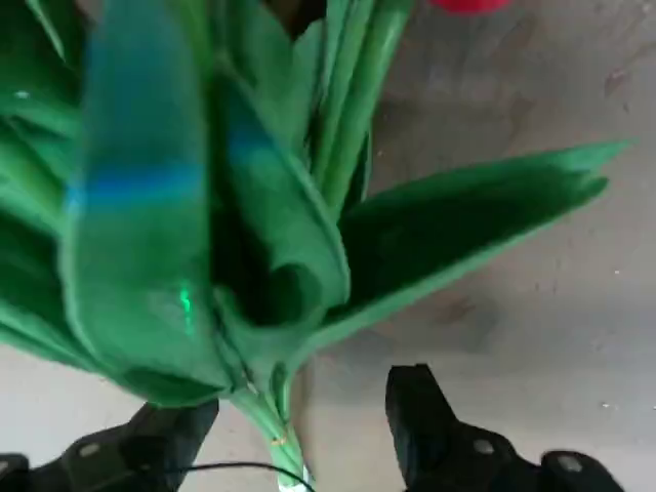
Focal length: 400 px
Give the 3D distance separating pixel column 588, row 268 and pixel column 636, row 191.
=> 28 mm.
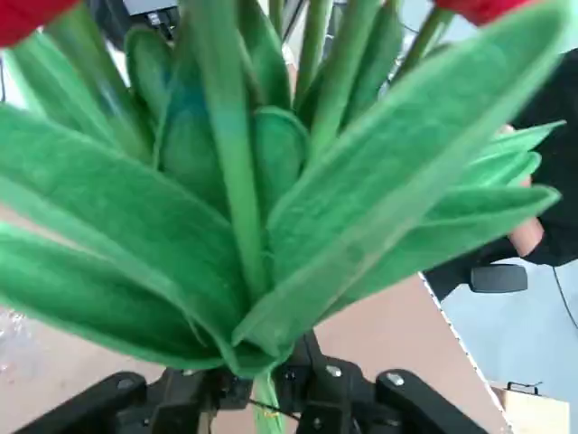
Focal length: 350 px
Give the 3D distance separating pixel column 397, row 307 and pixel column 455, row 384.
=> 222 mm.
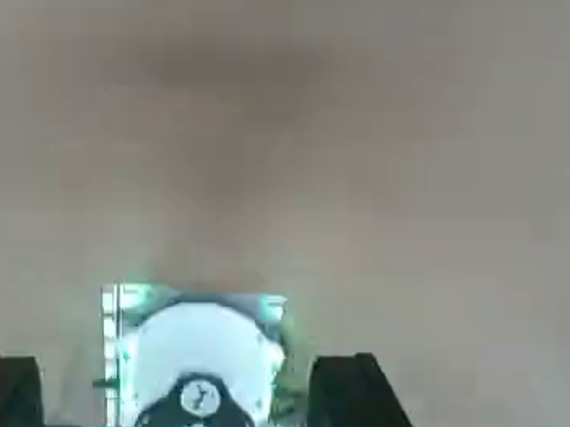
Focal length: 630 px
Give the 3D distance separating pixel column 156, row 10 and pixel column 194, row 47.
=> 42 mm.
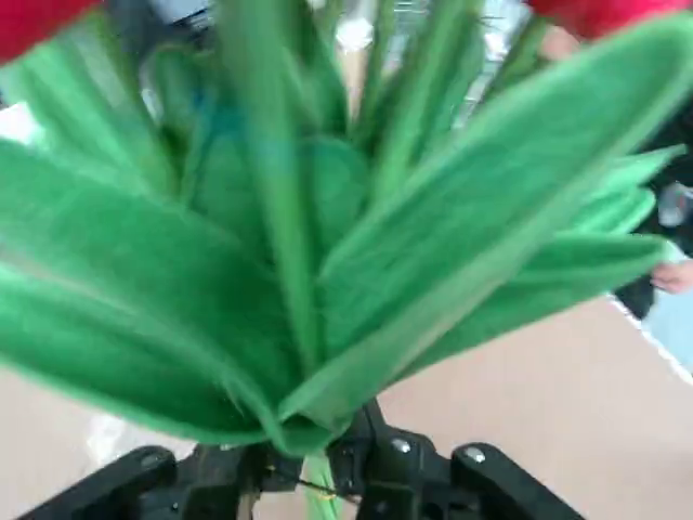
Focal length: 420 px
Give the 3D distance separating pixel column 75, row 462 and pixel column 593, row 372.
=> 802 mm.
